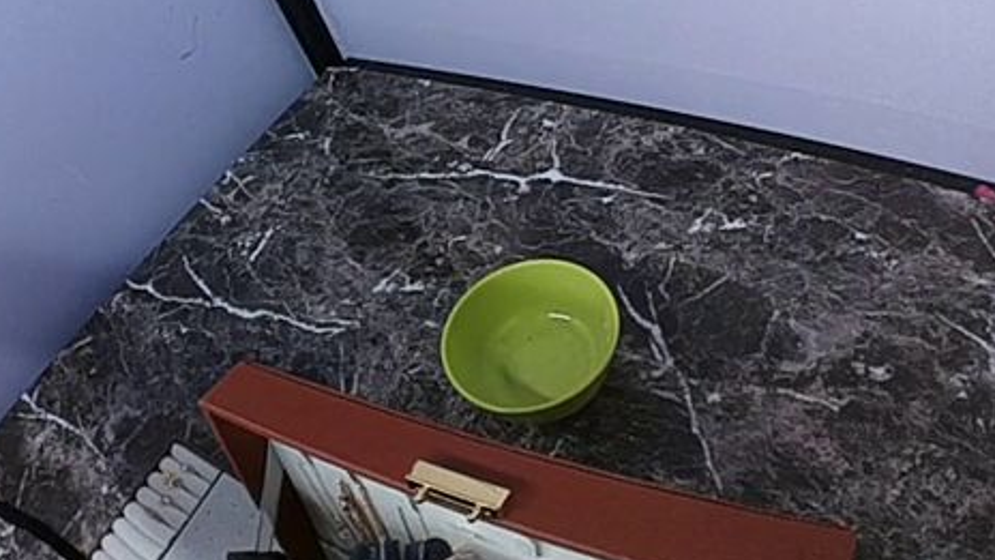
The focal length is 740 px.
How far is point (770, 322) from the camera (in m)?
0.436
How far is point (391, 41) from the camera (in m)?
0.824
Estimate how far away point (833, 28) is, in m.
0.464
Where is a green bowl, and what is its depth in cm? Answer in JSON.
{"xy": [530, 340], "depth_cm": 48.5}
